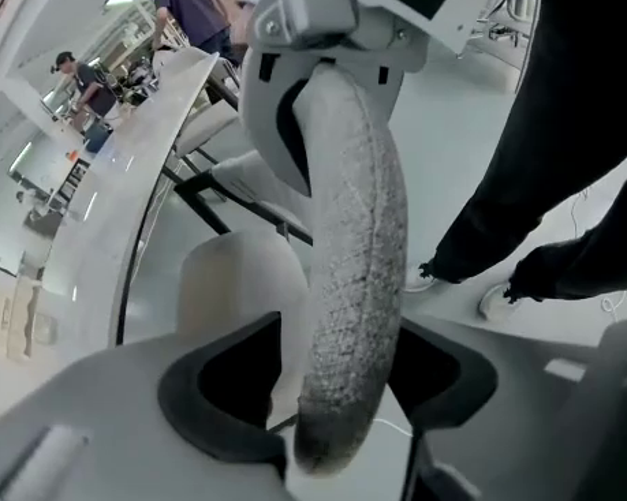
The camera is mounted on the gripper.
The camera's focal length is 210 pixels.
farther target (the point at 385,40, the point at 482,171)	point at 482,171
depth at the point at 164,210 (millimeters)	1558
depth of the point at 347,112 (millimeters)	80
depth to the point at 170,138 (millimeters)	289
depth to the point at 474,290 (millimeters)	682
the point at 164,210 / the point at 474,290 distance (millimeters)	2161
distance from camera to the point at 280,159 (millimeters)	122
